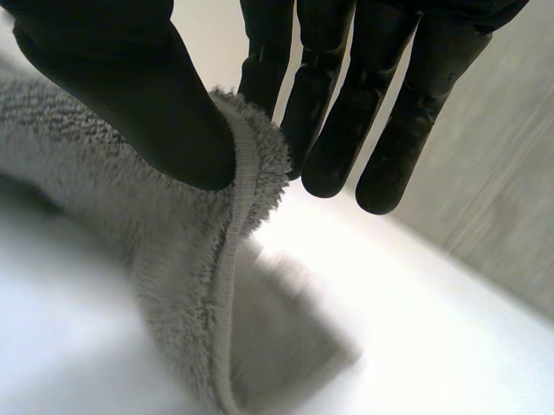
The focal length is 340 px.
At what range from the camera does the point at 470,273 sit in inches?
20.23

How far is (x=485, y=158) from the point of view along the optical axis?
0.517 meters

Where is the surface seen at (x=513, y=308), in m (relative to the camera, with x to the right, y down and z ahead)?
(0.330, 0.143, 0.464)

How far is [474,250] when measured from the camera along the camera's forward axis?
1.734ft

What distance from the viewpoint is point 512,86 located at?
0.492 metres

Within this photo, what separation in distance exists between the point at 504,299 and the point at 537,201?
146 mm

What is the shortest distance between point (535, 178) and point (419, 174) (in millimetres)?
160

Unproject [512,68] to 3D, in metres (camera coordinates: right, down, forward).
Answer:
(0.347, -0.199, 0.493)

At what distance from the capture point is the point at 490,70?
0.510 m

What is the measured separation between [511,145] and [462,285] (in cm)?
22.1

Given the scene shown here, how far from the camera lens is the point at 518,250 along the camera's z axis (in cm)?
49.2

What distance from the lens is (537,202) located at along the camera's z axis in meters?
0.478

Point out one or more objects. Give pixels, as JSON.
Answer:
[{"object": "towel", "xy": [113, 191]}]

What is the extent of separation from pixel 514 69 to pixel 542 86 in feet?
0.148

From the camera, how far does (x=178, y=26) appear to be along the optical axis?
639 millimetres
